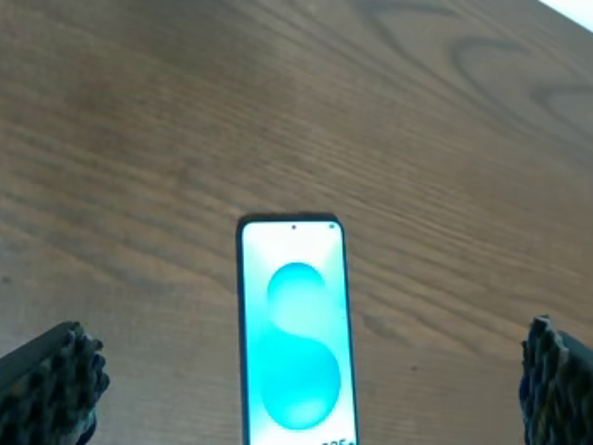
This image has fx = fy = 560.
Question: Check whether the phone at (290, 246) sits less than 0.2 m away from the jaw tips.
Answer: no

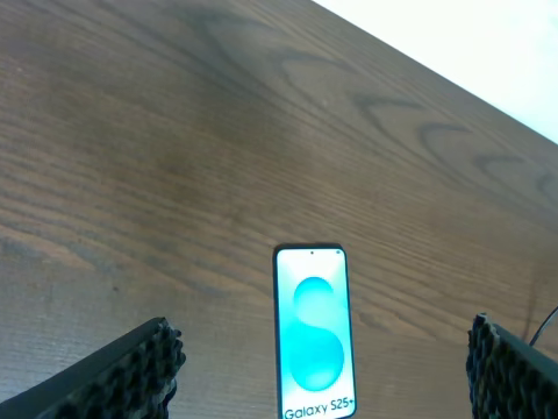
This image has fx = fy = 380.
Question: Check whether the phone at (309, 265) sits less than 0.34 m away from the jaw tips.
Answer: yes

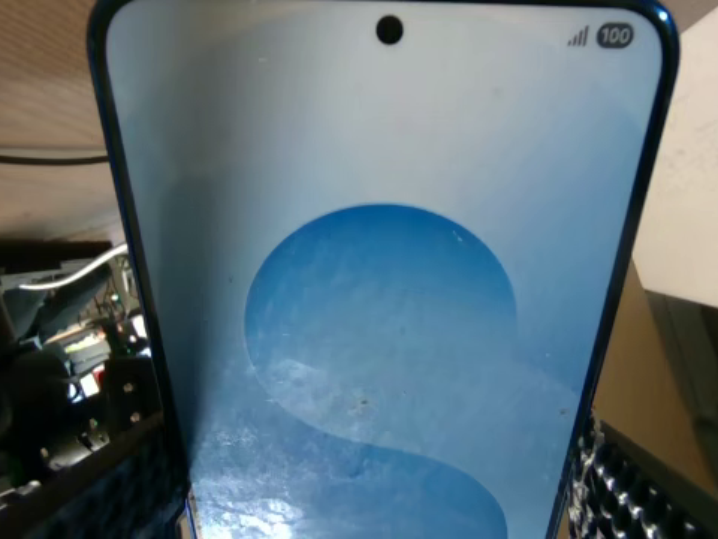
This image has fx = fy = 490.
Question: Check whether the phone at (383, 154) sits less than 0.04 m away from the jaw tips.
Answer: no

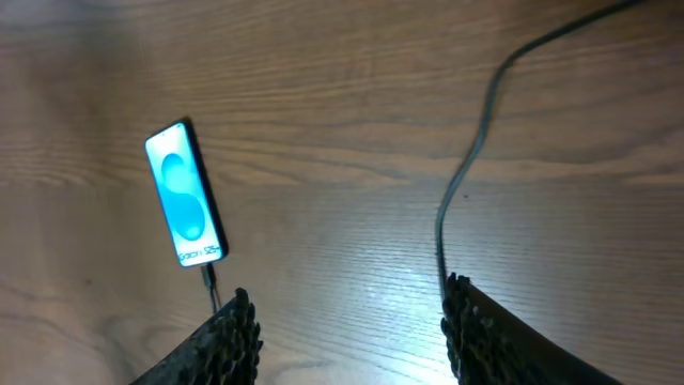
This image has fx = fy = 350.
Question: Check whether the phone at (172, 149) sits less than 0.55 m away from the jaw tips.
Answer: yes

